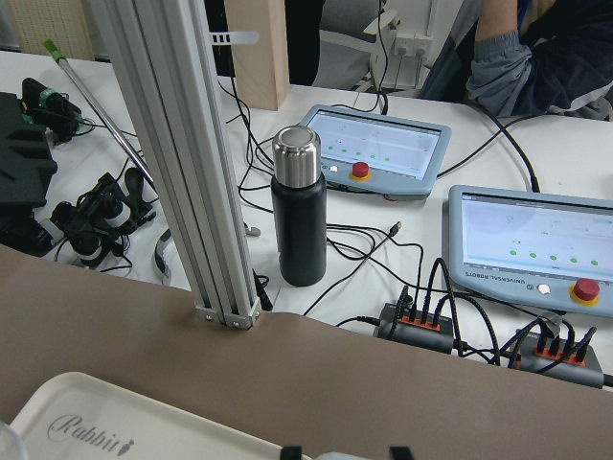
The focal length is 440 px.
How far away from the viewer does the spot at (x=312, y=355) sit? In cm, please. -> 47.4 centimetres.
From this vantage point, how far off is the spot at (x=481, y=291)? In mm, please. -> 620 millimetres.
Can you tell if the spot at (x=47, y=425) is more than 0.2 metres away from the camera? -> Yes.
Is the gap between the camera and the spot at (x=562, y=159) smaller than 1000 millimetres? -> Yes.
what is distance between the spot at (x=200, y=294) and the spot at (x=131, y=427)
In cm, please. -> 14.2 centimetres.
